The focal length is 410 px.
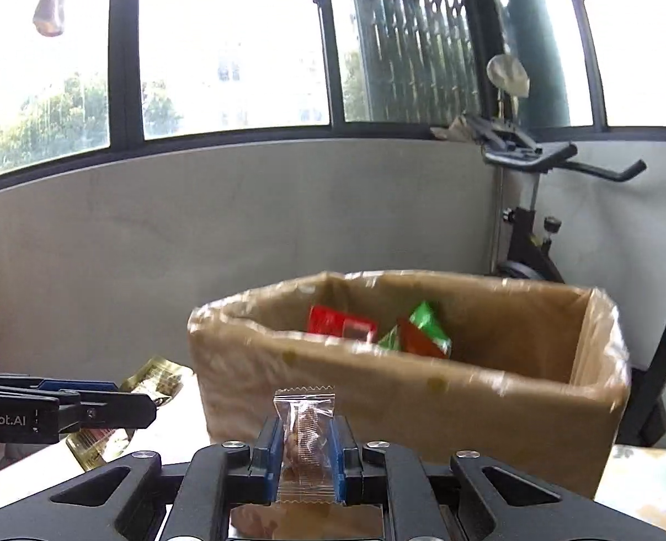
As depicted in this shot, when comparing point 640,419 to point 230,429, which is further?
point 640,419

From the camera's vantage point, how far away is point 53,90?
109.8 cm

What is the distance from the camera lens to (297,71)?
138.0 centimetres

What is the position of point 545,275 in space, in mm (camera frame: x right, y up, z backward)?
(607, 4, -1074)

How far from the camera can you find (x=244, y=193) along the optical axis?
47.71 inches

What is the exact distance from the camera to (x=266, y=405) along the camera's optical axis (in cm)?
25.3

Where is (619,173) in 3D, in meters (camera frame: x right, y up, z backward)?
(0.833, 0.314, -0.974)

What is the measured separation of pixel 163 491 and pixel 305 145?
4.163ft

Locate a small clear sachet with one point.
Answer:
[304,444]

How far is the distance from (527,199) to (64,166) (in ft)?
4.714

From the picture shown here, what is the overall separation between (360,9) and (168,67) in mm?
830

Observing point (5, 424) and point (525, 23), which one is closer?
point (5, 424)

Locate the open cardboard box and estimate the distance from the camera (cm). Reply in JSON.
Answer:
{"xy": [408, 391], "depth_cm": 19.5}

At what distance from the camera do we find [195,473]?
0.075 m

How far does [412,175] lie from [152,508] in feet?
4.672

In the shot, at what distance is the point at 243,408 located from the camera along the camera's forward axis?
0.265 metres

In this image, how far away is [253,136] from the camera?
1.333m

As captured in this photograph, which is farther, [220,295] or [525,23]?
[525,23]

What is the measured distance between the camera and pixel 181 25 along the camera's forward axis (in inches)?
48.21
